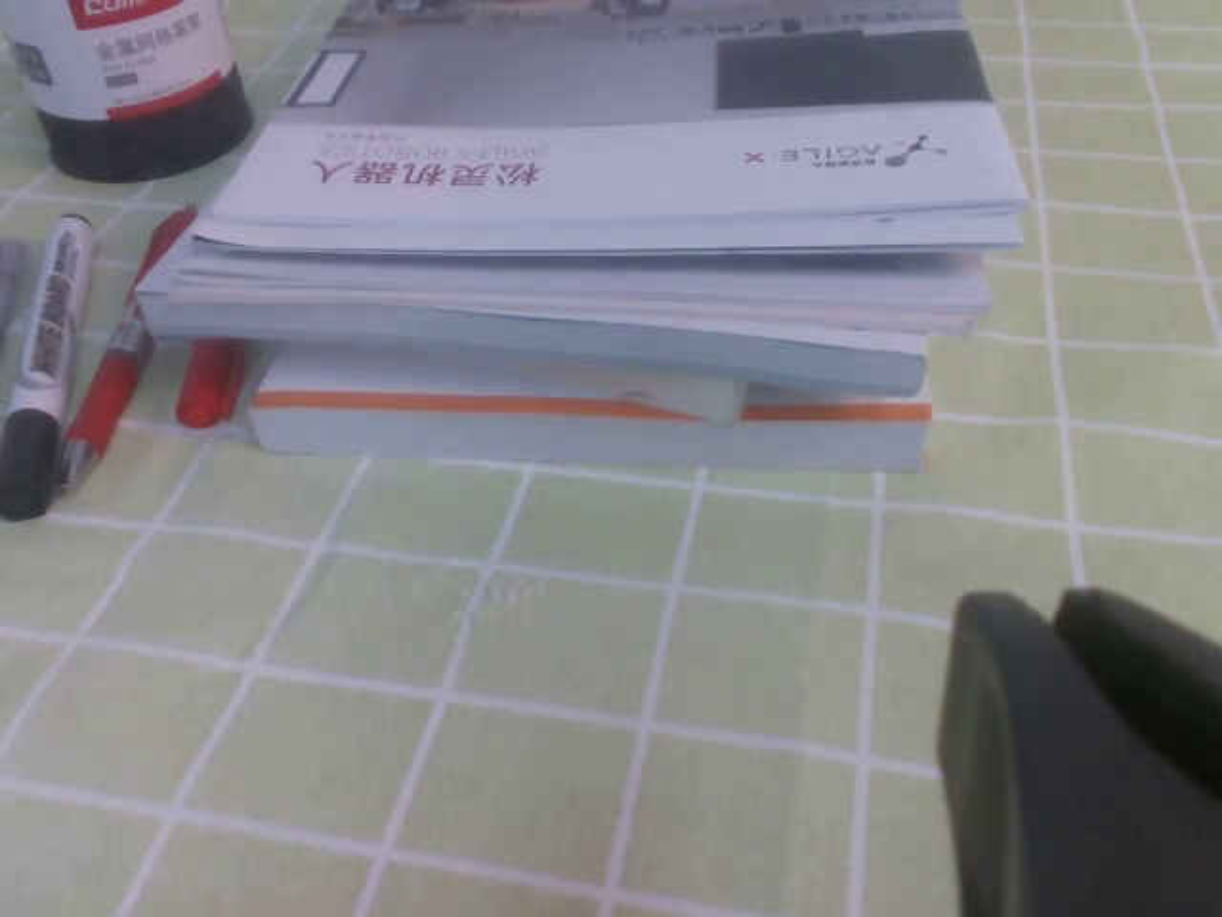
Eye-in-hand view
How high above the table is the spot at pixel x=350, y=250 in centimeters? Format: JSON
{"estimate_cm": 5.9}

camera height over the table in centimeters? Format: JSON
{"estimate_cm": 21.7}

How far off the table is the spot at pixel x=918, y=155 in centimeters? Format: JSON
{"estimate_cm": 6.6}

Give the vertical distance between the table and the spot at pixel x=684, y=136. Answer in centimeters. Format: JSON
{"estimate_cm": 6.3}

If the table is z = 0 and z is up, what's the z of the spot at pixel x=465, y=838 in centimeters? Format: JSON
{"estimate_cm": 0.0}

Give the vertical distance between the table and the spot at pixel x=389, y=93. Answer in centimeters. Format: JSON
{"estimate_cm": 6.3}

